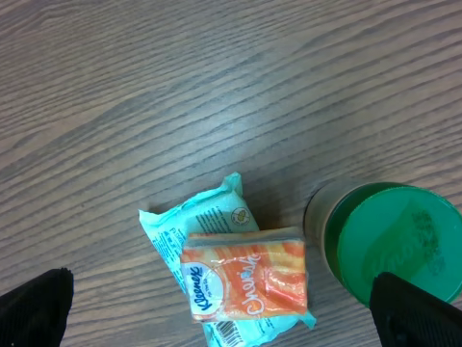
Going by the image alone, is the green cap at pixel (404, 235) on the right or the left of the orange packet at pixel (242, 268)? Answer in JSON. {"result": "right"}
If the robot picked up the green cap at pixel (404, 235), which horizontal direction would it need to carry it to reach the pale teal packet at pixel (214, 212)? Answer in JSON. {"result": "left"}
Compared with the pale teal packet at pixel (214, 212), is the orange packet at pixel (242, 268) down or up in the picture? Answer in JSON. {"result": "down"}
